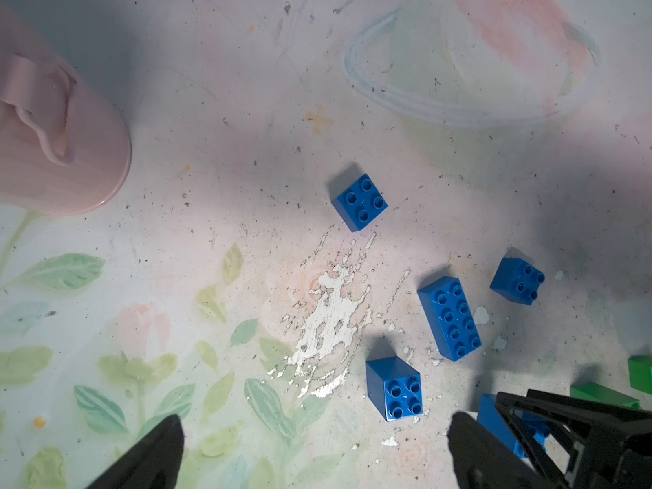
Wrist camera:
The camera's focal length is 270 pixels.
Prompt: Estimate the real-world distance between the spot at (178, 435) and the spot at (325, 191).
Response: around 18.7 cm

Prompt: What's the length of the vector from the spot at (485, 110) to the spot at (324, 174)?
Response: around 16.7 cm

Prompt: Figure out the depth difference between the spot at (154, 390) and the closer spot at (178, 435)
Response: around 12.1 cm

